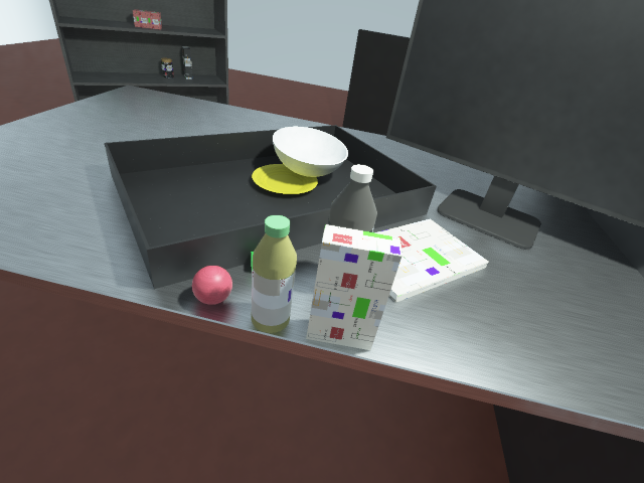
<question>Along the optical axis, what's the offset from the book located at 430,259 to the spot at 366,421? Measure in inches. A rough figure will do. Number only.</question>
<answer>19</answer>
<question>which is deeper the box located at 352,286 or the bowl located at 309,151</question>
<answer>bowl</answer>
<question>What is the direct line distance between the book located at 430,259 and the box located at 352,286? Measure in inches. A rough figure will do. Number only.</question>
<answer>11</answer>
